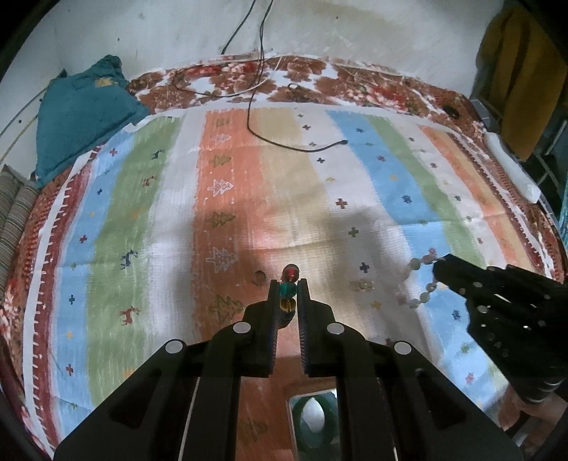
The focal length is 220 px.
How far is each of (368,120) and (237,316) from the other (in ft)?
1.908

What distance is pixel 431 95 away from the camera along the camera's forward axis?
69.3cm

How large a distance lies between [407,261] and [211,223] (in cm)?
29.6

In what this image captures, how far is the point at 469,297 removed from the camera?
0.103 m

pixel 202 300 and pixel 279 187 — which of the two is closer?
pixel 202 300

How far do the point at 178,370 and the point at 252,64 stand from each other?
86.9 centimetres

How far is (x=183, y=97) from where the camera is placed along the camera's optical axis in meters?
0.513

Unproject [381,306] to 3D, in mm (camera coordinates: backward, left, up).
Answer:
(-258, -124, -96)

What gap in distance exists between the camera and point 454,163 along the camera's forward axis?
0.490 meters

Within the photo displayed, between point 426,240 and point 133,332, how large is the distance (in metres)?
0.458

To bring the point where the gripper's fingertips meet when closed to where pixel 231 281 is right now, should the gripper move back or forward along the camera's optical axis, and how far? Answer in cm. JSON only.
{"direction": "forward", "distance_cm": 12.8}

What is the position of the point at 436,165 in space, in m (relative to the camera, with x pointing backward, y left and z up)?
(-0.462, -0.396, 0.184)

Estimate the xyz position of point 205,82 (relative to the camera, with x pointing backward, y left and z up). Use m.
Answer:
(-0.541, 0.264, 0.485)

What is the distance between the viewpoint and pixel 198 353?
0.065m

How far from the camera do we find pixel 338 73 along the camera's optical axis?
632 millimetres

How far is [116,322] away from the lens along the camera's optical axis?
0.203 meters

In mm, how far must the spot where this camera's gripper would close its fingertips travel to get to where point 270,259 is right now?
153

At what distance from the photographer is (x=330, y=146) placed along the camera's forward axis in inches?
16.70

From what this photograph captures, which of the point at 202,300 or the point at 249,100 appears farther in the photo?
the point at 249,100

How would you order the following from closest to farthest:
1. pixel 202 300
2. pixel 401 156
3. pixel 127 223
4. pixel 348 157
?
1. pixel 202 300
2. pixel 127 223
3. pixel 348 157
4. pixel 401 156

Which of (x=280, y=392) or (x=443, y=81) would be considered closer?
(x=280, y=392)

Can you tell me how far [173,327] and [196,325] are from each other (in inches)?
1.21

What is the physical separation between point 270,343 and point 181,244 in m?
0.245

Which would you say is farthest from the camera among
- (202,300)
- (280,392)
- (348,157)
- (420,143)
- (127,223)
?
(420,143)

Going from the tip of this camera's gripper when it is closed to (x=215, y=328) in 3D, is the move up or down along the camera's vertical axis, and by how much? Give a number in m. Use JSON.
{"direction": "down", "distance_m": 0.072}

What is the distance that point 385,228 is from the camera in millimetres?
319

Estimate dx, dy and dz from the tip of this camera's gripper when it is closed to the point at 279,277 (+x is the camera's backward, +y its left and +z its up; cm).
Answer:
(-14.1, 1.0, -2.0)
